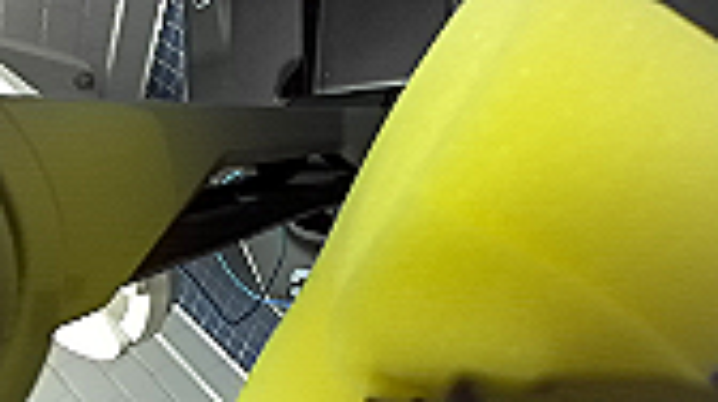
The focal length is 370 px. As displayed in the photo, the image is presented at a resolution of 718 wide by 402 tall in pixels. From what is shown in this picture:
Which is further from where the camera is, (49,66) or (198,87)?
(49,66)

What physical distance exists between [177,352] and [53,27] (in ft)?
2.827

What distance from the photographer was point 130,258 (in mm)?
141

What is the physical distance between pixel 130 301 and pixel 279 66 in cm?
42.0

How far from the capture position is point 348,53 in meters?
0.493

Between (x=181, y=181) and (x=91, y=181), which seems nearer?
(x=91, y=181)

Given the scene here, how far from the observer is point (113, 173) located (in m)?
0.127

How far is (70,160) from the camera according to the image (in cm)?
11.5

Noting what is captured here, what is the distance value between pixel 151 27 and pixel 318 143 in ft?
3.465

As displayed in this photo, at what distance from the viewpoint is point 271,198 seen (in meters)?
0.239

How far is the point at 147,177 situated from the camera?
139 millimetres

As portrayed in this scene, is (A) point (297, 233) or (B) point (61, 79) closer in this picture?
(A) point (297, 233)

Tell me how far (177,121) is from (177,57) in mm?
1009

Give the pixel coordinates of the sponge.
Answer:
(536, 215)

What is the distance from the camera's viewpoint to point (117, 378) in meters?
0.940

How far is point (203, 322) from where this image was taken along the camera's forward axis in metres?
1.111

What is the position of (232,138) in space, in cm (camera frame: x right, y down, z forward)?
(-5.4, -3.1, 17.5)

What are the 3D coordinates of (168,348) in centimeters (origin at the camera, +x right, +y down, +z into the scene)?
(-50.6, 40.5, 104.5)
